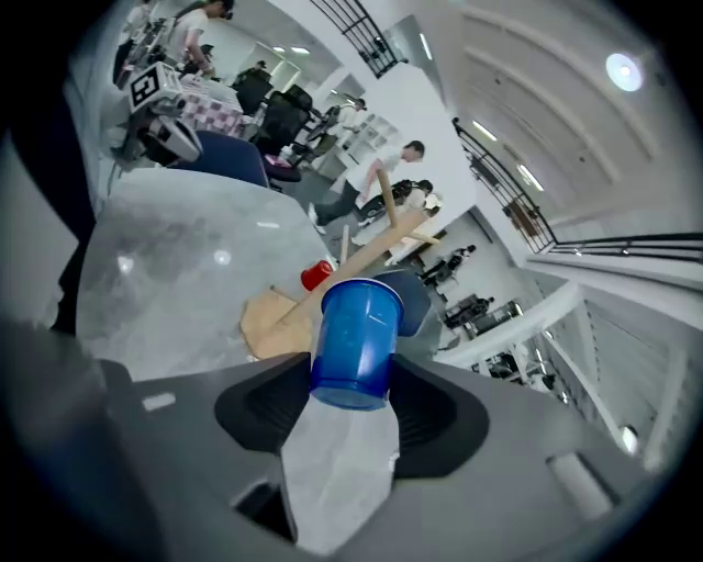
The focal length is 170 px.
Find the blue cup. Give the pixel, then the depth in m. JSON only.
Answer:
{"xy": [354, 340], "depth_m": 0.094}

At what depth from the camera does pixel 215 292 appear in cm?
27.1

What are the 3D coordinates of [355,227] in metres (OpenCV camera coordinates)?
(0.067, -0.897, 3.189)

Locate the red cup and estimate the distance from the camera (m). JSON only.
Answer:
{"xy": [317, 273], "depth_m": 0.429}

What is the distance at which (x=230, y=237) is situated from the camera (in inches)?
13.96

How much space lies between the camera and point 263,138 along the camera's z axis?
1.122 meters

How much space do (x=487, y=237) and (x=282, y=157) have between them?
17.358 feet

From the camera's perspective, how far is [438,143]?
8.343 feet

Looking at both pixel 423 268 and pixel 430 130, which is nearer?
pixel 430 130

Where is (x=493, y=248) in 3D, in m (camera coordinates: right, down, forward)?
(4.105, -0.719, 3.929)

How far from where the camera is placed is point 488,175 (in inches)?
130.57

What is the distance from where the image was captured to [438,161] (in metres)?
2.640

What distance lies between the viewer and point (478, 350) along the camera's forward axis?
5.952ft

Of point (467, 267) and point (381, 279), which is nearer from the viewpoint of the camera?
point (381, 279)

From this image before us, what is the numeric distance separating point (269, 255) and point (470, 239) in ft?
17.786

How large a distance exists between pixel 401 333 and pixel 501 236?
429.5 cm

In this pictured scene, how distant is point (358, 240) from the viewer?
2913 mm

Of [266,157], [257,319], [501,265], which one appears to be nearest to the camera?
[257,319]

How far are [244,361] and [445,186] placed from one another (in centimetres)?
360.5

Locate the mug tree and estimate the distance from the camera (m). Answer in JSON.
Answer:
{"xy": [275, 325], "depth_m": 0.317}
